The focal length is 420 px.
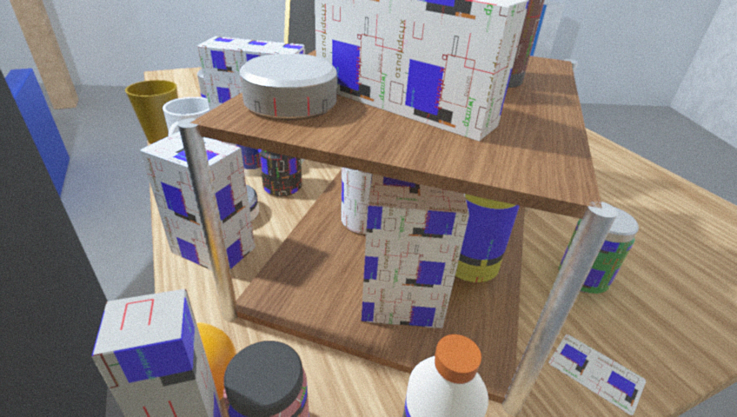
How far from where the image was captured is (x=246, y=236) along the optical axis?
55.8 cm

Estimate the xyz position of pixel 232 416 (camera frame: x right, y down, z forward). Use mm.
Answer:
(-102, 156, 312)

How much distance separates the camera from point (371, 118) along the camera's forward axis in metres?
0.373

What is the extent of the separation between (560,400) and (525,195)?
259 millimetres

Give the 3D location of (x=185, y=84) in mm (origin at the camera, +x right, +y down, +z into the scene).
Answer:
(-476, -322, 1087)

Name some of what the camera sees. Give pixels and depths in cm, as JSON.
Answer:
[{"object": "box", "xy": [424, 57], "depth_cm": 34.0}, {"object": "card", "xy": [599, 373], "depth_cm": 44.8}, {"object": "jar", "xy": [266, 382], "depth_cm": 31.5}]

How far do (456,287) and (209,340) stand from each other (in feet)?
0.972

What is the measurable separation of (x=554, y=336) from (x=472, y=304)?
0.172 metres

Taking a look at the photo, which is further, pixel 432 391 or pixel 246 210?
pixel 246 210

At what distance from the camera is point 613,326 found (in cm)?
50.3

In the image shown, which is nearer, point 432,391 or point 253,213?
point 432,391

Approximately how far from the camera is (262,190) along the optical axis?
27.70 inches

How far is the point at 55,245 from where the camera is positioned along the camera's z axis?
1131 mm

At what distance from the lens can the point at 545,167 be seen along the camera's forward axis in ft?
1.034

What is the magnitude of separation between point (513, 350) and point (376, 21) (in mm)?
362

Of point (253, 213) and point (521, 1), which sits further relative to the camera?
point (253, 213)

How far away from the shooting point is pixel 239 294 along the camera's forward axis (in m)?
0.515

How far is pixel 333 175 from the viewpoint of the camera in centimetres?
75.5
